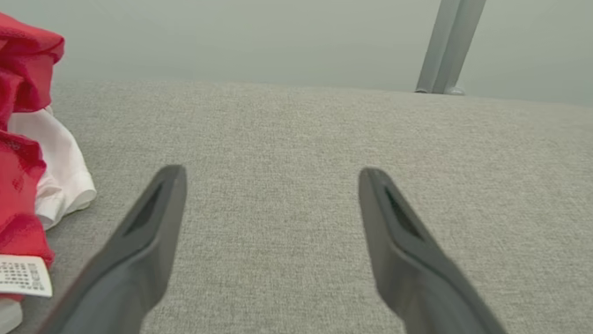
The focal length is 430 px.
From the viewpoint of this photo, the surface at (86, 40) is 683 millimetres away.
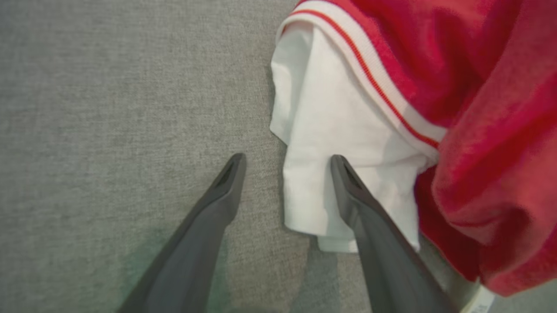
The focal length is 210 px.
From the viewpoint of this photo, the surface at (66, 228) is 74 millimetres away.
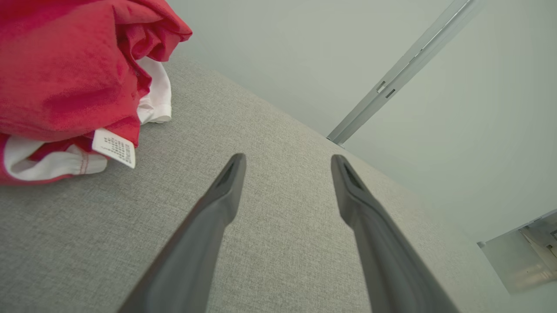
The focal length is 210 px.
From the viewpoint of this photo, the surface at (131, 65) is 186 millimetres away.
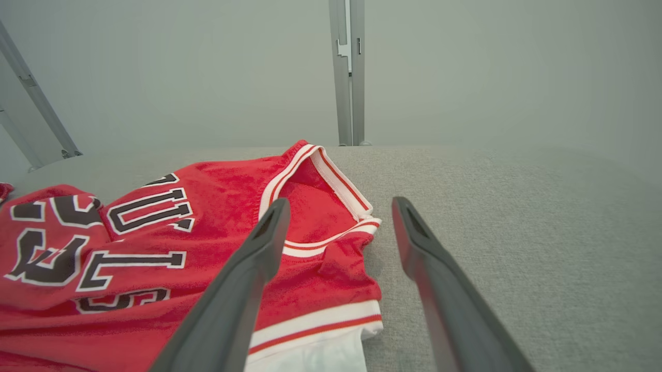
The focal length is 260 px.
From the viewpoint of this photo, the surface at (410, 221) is 91 millimetres away.
